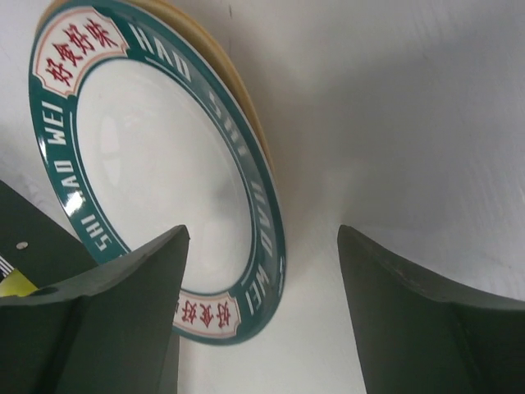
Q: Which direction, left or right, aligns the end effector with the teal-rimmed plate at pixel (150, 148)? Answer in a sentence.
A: Pretty sure it's left.
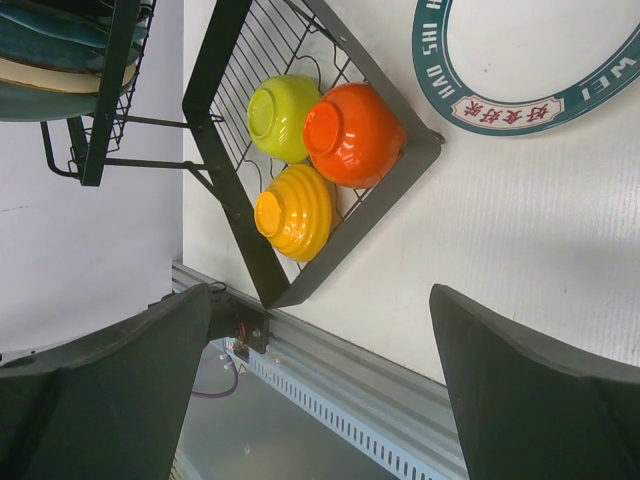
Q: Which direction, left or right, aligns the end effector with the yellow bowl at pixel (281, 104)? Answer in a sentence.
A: Pretty sure it's left.
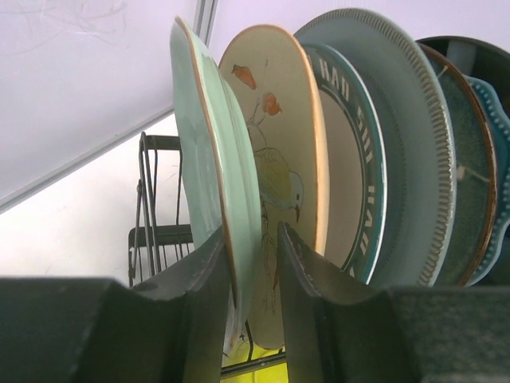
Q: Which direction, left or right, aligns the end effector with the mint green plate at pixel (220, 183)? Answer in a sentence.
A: Pretty sure it's left.
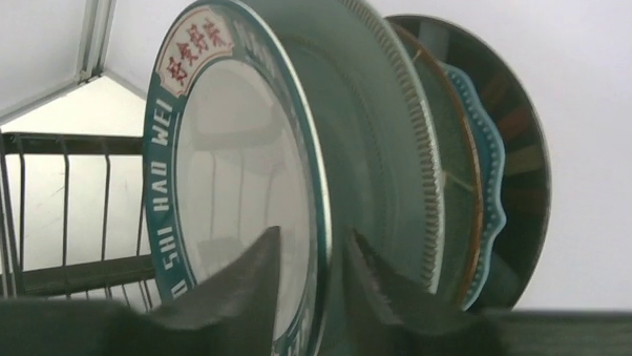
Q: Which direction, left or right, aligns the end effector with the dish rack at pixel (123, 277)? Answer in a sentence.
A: Pretty sure it's left.
